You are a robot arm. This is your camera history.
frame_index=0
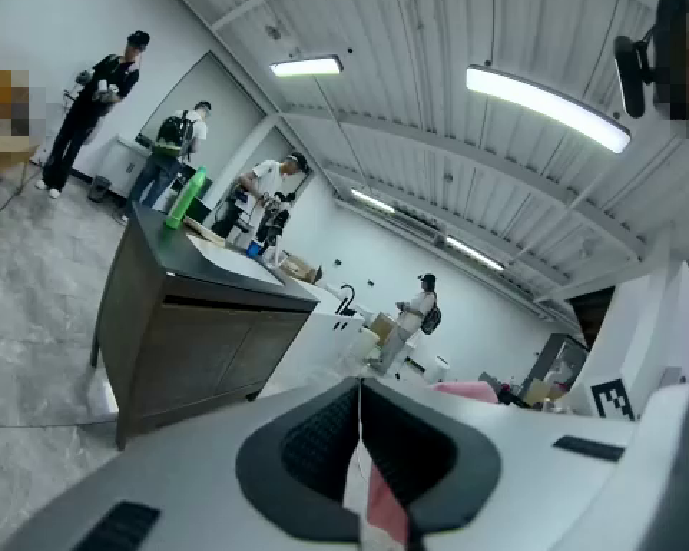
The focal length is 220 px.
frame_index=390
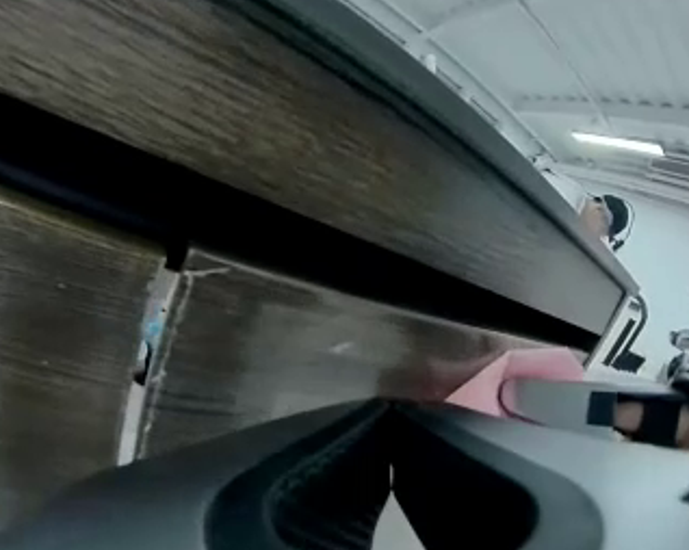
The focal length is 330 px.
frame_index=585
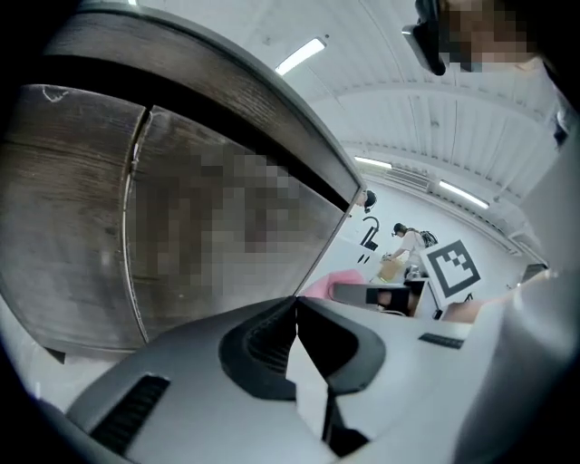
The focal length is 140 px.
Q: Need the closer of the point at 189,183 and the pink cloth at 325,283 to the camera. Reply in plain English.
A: Closer: the point at 189,183
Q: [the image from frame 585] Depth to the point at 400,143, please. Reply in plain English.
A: Somewhere near 223 cm.
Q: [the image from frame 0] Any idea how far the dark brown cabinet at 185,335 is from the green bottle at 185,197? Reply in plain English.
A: roughly 45 cm
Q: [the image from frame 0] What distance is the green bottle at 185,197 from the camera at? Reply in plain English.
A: I'd estimate 61 cm.
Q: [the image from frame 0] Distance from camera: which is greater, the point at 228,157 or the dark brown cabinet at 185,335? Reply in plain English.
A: Farther: the point at 228,157
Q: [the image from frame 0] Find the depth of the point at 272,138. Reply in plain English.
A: Maybe 372 cm.
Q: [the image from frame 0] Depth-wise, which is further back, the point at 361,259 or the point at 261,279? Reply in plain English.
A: The more distant is the point at 361,259.
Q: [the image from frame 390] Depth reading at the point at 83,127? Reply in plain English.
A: Close to 7 cm.
